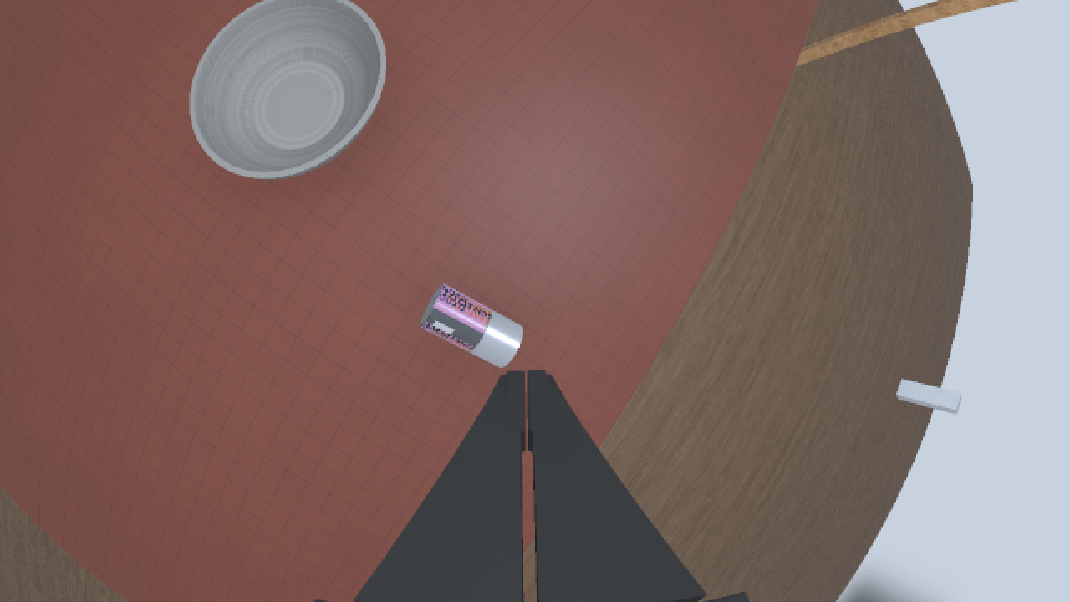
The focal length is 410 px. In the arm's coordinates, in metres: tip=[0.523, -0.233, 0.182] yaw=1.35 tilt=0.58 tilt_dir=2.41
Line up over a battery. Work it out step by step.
Battery: at (472, 326)
Spot straight below the gripper: (474, 335)
Error right in the picture ≈ -0.001 m
Error up in the picture ≈ 0.004 m
Picture right, in the arm's axes = (cos(yaw), sin(yaw)) = (cos(1.35), sin(1.35)) = (0.219, 0.976)
Picture up, in the arm's axes = (-sin(yaw), cos(yaw)) = (-0.976, 0.219)
Move = error right × picture right + error up × picture up = -0.001 × (0.219, 0.976) + 0.004 × (-0.976, 0.219) = (-0.004, 0.000) m
New position = tip + move = (0.523, -0.233) + (-0.004, 0.000) = (0.519, -0.233) m
Length of the move = √((-0.004)² + 0.000²) = 0.004 m
Lined up before moving (within 0.02 m)? 0.004 < 0.02, so yes
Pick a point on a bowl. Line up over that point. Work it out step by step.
Bowl: at (286, 86)
Spot straight below the gripper: (474, 335)
Error right in the picture ≈ -0.105 m
Error up in the picture ≈ 0.142 m
Picture right, in the arm's axes = (cos(yaw), sin(yaw)) = (cos(1.35), sin(1.35)) = (0.219, 0.976)
Picture up, in the arm's axes = (-sin(yaw), cos(yaw)) = (-0.976, 0.219)
Move = error right × picture right + error up × picture up = -0.105 × (0.219, 0.976) + 0.142 × (-0.976, 0.219) = (-0.162, -0.071) m
New position = tip + move = (0.523, -0.233) + (-0.162, -0.071) = (0.361, -0.304) m
Length of the move = √((-0.162)² + (-0.071)²) = 0.177 m
Lined up before moving (within 0.02 m)? 0.177 ≥ 0.02, so no
